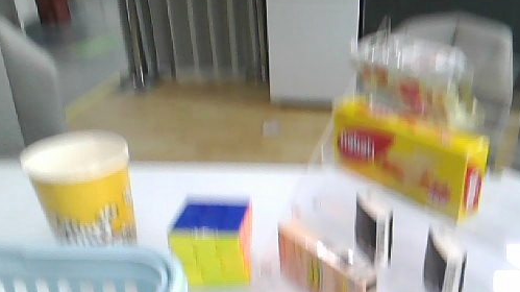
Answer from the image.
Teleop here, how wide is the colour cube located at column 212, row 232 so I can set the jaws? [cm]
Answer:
approx. 9.6 cm
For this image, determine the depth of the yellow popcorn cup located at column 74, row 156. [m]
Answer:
approx. 0.645 m
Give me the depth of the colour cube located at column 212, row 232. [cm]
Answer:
approx. 62.4 cm
